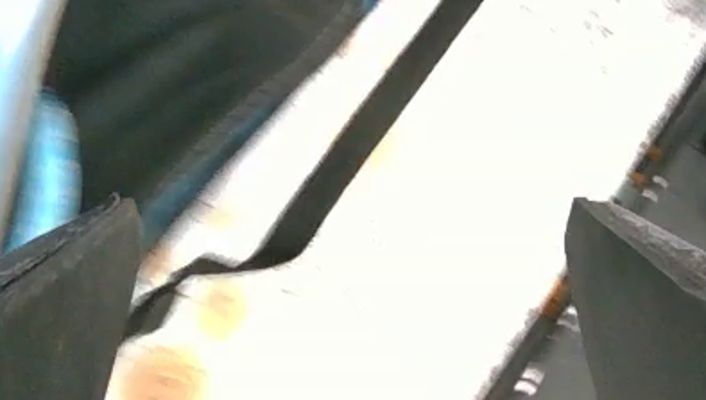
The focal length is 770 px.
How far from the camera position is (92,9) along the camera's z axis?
0.362 meters

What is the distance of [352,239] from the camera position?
369mm

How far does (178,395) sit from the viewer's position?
1.157 ft

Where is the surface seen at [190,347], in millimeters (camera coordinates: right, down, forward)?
(-73, 65, 356)

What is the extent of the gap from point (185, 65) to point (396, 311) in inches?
6.07

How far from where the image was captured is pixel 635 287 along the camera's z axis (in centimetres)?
11.3

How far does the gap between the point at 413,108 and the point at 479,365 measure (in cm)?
12.6

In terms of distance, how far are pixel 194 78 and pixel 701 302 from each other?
30.7 cm

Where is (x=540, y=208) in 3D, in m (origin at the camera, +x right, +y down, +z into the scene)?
(0.091, 0.004, 0.378)

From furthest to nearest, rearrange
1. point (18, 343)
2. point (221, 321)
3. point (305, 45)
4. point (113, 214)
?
1. point (305, 45)
2. point (221, 321)
3. point (113, 214)
4. point (18, 343)

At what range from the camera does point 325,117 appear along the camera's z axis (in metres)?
0.378

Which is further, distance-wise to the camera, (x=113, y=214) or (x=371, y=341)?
(x=371, y=341)

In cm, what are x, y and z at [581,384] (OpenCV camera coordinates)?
(10.6, 8.5, 36.5)

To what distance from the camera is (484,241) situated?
374 millimetres

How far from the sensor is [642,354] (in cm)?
11.1

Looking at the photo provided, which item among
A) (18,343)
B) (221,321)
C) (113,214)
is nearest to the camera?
(18,343)

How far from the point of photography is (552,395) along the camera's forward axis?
0.363 meters

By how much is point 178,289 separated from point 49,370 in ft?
0.822

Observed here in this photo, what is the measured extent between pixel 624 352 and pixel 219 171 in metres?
0.275

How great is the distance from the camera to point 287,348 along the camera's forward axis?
35.9cm

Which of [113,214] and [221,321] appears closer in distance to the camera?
[113,214]

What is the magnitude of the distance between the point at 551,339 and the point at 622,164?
0.311 ft
